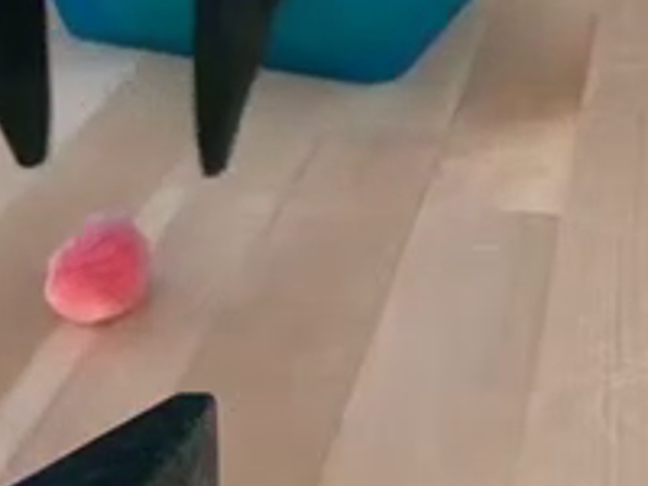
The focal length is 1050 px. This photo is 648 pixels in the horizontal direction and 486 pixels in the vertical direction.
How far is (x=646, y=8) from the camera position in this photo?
0.468 m

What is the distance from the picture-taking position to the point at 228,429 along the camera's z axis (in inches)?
10.81

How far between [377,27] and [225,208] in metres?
0.103

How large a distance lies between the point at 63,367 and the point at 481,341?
117mm

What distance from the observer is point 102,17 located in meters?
0.461

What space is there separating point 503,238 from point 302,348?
0.079 meters

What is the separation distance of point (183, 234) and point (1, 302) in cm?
6.0

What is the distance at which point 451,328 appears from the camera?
299mm

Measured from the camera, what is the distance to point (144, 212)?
36.0cm

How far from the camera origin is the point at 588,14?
46.6 centimetres

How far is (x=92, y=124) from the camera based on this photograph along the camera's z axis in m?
0.415

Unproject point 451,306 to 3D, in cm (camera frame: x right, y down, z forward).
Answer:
(3.8, 1.9, 30.7)

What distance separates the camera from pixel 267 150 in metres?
0.389

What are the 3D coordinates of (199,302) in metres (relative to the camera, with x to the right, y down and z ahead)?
(-0.037, 0.018, 0.318)

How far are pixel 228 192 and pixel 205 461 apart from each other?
26.8 centimetres

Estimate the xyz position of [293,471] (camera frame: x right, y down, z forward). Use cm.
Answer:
(-0.7, 5.6, 26.0)

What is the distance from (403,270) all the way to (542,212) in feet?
0.179

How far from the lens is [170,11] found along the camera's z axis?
0.443 m
